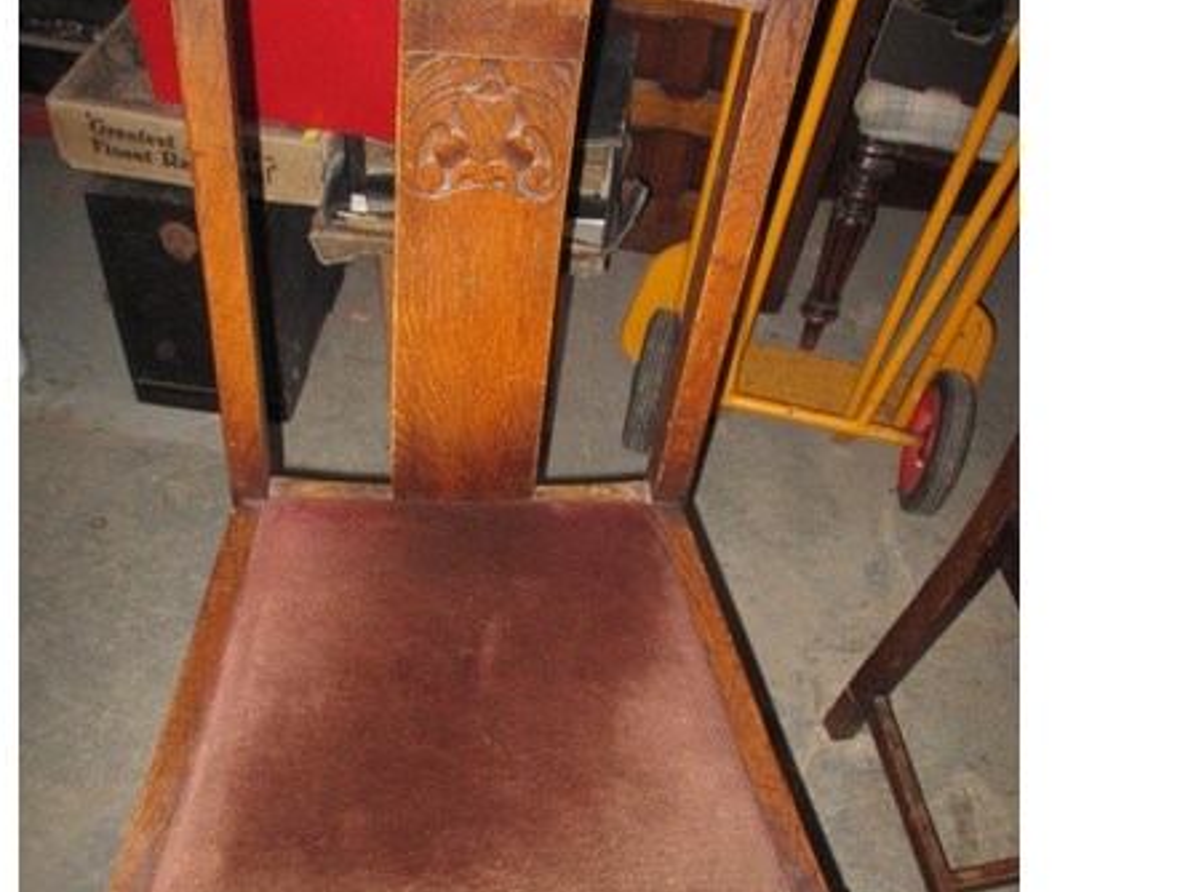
Query: Determine whether the cardboard box is located at a distance greater than 310cm from the camera. Answer yes or no.
Result: No
Query: Determine whether the carved floral detail is located at a distance greater than 200cm from the camera. Answer yes or no.
Result: No
Query: Determine whether the brown upholstered seat near [465, 735] is located at a distance greater than 140cm from the camera. Answer yes or no.
Result: No
Query: Determine whether the turned wooden leg near [847, 233] is located at a distance greater than 80cm from the camera. Answer yes or no.
Result: Yes
Query: Determine whether the point at [46, 500] is located at a distance greater than 300cm from the camera. Answer yes or no.
Result: No
Query: Determine whether the point at [991, 546] is located at a distance greater than 200cm from the camera. Answer yes or no.
Result: No
Query: I want to know how far the point at [415, 679] is from the camera. Give it in cm.
Result: 101.7
Query: Camera-to-point at [604, 767] range? Give it in cm.
Result: 98.3
